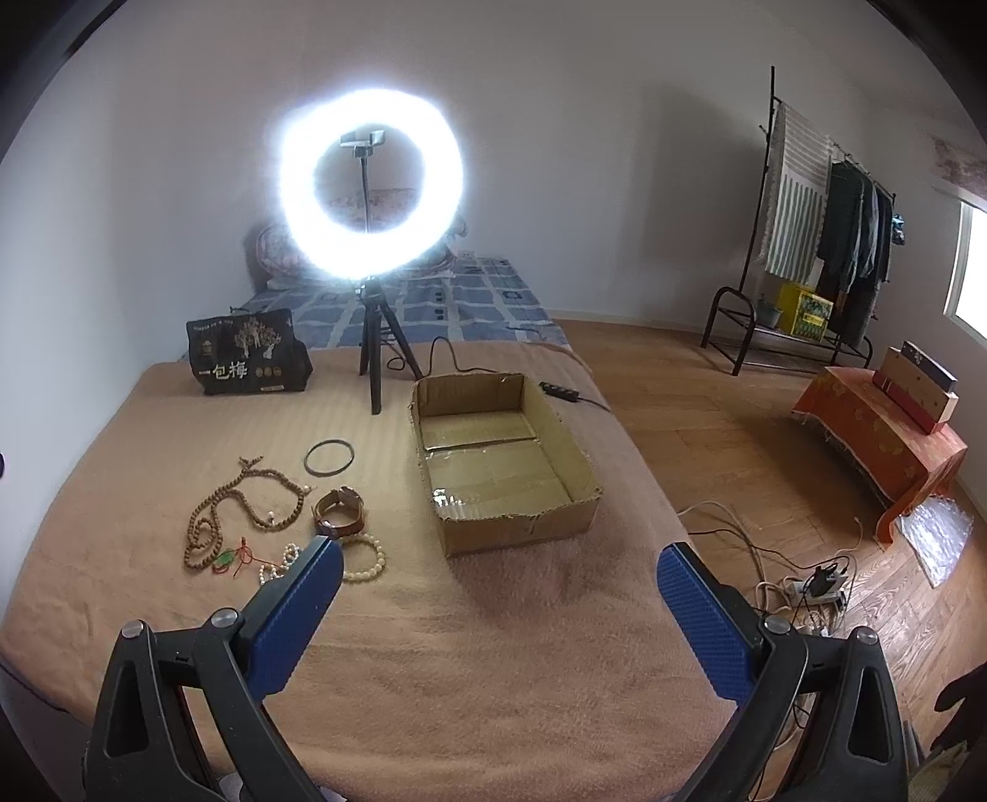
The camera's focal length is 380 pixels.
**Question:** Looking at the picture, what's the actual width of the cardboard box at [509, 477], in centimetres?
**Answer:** 18.6 cm.

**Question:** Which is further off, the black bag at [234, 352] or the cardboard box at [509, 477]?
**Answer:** The black bag.

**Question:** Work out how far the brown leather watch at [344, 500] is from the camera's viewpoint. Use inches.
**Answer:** 15.7 in.

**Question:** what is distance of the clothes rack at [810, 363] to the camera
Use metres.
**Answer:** 1.953 m.

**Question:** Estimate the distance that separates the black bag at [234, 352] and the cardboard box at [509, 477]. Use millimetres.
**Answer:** 519 mm.

